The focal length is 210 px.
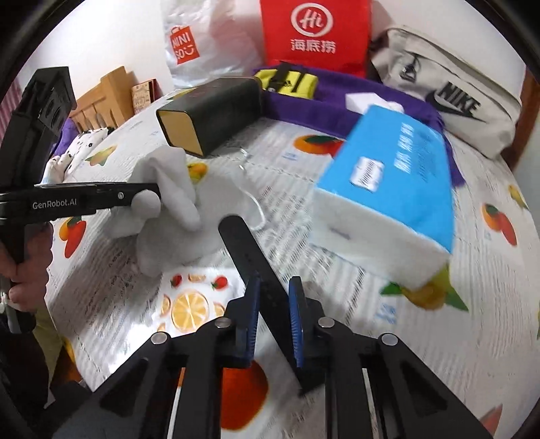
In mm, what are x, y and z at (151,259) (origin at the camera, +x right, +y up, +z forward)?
(-101, -25, 147)

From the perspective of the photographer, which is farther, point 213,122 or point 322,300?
point 213,122

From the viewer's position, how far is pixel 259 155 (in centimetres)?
21.6

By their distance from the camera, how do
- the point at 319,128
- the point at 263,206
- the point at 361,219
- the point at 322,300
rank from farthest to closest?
the point at 319,128
the point at 263,206
the point at 322,300
the point at 361,219

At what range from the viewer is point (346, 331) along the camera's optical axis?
0.230 ft

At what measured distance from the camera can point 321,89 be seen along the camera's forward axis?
330 mm

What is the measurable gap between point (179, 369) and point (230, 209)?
13.3 cm

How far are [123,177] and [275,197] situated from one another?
212 mm

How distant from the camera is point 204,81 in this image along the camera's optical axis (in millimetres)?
396

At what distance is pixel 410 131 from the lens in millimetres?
134

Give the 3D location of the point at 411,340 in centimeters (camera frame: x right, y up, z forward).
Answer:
(9.1, -7.4, 10.1)

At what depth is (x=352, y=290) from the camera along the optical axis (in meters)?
0.127

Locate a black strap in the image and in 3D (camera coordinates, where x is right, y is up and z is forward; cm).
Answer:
(250, 250), at (-1.7, -1.5, 14.7)

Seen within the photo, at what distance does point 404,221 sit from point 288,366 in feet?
0.340

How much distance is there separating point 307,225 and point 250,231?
0.144ft

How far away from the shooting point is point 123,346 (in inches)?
4.17

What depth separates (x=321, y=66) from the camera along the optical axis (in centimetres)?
33.9

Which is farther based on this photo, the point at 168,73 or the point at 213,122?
the point at 168,73
